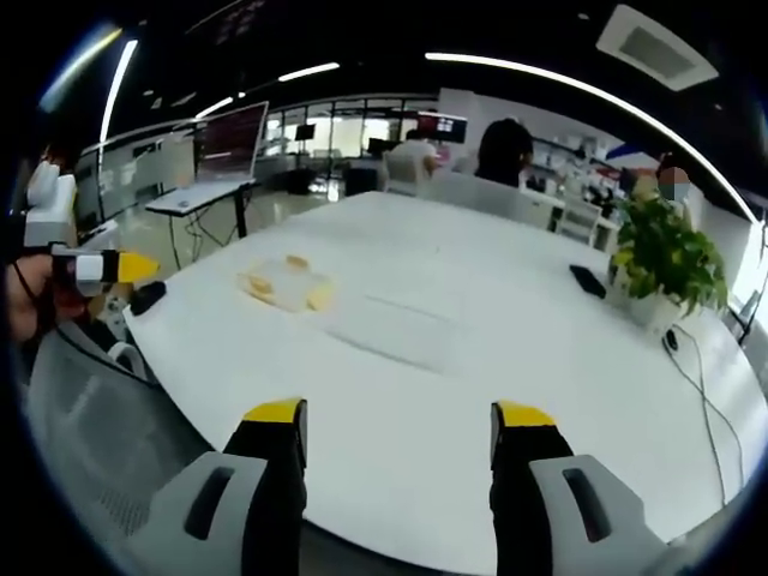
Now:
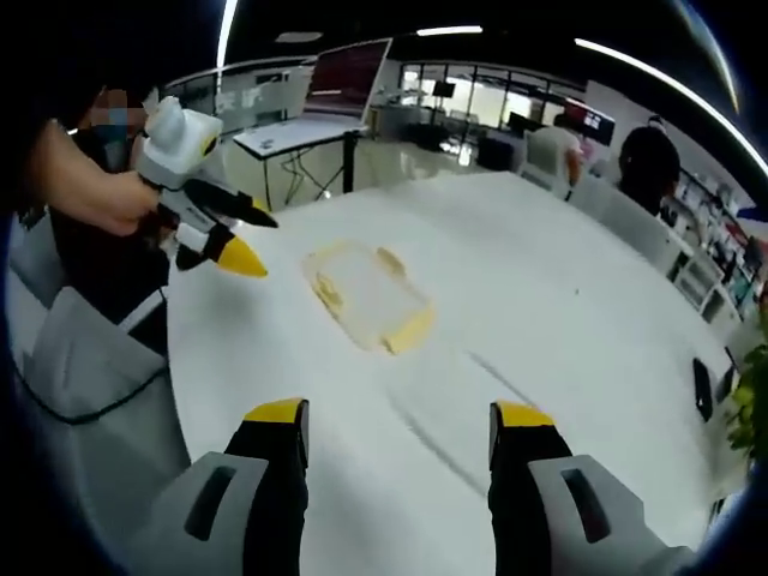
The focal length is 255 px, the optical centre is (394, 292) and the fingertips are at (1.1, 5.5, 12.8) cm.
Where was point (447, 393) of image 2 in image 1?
[362, 319]
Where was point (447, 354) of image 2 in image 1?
[354, 301]
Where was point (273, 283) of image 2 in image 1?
[214, 299]
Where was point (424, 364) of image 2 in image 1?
[340, 309]
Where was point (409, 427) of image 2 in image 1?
[343, 341]
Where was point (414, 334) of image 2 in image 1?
[327, 296]
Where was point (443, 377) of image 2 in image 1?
[356, 313]
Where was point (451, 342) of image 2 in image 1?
[355, 294]
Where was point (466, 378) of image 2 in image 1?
[374, 310]
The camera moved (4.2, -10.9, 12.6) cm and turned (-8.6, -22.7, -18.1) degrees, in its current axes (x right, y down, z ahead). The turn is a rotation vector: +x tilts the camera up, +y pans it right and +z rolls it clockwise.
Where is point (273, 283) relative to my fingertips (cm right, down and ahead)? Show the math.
In image 1: (214, 299)
Lens distortion: too large to triangulate
Depth: about 31.9 cm
Right of the camera: about -16.6 cm
Down from the camera: about -1.1 cm
Offset = (right, down, depth) - fingertips = (-16.6, -1.1, 31.9) - (1.1, 5.5, 12.8) = (-17.7, -6.6, 19.1) cm
Would the fingertips close on that exact spot? no
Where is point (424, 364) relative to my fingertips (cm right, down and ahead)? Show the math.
In image 1: (340, 309)
Lens distortion: small
With the camera's turn undone = (340, 309) rotated by (8.6, 22.7, 18.1) degrees = (444, 269)
Shift in y = 269 - 364 = -95 px
Pixels from centre = 269 - 292 = -23 px
Depth = (focal length * move down - pixels from centre * move ahead) / shift = (255 * (-10.9) - (-23) * 12.6) / (-95) = (-2779.5 - (-289.8)) / (-95) = -2489.7 / (-95) = 26.2 cm
Right of the camera: about 3.1 cm
Down from the camera: about 7.7 cm
Offset = (right, down, depth) - fingertips = (3.1, 7.7, 26.2) - (1.1, 5.5, 12.8) = (2.0, 2.2, 13.4) cm
Would the fingertips close on that exact spot? no
